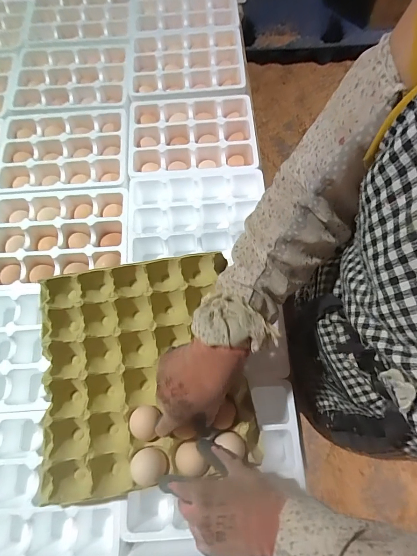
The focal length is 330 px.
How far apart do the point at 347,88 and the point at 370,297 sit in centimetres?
17.5

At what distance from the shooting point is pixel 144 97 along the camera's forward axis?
0.71 meters

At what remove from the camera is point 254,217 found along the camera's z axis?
36.5cm

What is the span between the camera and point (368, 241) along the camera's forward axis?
10.17 inches

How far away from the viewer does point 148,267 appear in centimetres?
48.5

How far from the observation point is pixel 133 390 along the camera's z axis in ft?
1.52

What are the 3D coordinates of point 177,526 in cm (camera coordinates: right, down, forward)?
(-4.0, 31.6, 40.7)

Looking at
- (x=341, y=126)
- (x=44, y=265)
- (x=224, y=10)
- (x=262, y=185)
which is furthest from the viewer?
(x=224, y=10)

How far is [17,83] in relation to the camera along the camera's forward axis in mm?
736

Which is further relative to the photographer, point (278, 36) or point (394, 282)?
point (278, 36)

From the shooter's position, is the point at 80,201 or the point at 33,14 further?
the point at 33,14

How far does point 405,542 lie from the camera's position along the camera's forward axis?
279 millimetres

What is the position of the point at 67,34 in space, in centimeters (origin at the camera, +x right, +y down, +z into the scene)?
(-35.4, -60.9, 82.9)

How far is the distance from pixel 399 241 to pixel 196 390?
0.23 meters

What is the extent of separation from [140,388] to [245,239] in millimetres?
265

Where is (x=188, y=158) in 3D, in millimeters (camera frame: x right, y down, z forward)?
(-41, -237, 654)

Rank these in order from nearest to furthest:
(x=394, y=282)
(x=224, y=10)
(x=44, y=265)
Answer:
(x=394, y=282) → (x=44, y=265) → (x=224, y=10)

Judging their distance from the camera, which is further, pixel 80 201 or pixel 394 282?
pixel 80 201

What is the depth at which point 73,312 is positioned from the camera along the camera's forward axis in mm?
483

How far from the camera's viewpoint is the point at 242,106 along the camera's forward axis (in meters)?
0.70

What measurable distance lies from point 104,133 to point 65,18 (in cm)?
43.8

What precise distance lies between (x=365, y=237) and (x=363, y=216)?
1.8cm

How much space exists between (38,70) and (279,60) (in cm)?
208.3
